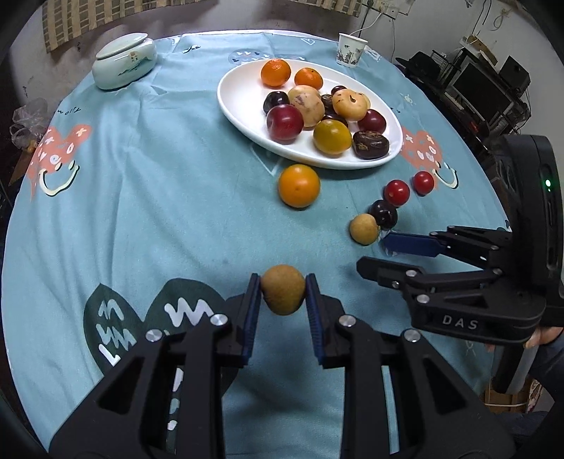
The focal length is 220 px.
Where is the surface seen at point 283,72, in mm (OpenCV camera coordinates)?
(3, -219, 259)

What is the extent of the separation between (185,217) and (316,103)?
0.183 m

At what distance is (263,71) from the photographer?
0.842ft

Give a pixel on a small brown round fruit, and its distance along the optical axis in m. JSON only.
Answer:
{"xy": [283, 294], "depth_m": 0.107}

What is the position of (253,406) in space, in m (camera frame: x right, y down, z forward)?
(-0.021, 0.134, 0.116)

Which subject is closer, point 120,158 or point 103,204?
point 103,204

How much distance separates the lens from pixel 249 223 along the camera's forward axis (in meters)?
0.184

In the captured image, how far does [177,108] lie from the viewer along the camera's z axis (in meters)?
0.235

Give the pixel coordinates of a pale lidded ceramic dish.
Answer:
(123,61)

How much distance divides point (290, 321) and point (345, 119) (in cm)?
23.2

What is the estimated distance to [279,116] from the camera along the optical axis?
20.0 centimetres

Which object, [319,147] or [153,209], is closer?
[153,209]

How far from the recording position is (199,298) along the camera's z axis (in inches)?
5.70

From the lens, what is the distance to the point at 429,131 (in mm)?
334

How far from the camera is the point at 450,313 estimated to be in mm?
74

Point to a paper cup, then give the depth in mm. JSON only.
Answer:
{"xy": [351, 49], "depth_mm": 367}

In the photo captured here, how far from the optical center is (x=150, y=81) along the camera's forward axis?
0.262 metres

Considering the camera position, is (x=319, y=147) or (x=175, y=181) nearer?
(x=175, y=181)

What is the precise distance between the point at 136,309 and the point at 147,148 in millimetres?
171

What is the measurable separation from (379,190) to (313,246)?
112 millimetres
